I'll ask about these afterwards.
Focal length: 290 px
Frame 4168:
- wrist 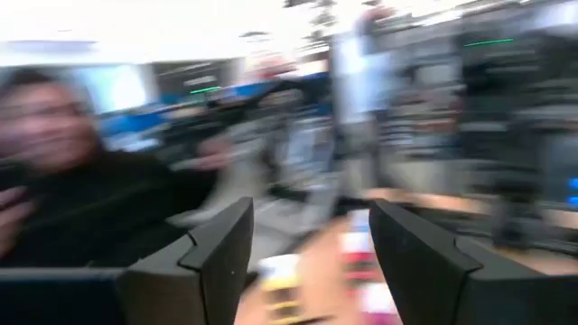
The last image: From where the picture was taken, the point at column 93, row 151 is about 23.5 inches away.
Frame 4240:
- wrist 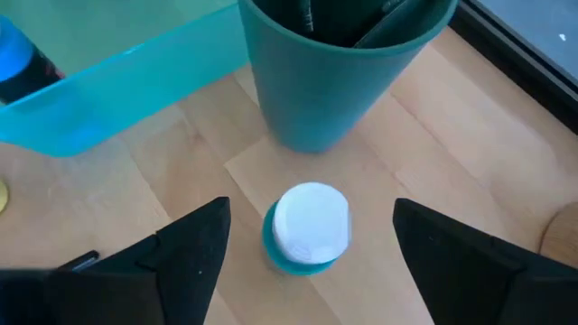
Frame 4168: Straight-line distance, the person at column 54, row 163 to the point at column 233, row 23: 91.1 inches.
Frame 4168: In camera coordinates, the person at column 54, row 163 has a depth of 21.5 inches.
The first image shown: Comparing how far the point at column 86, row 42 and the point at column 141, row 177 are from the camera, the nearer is the point at column 141, row 177.
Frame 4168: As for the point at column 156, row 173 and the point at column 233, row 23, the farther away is the point at column 233, row 23.
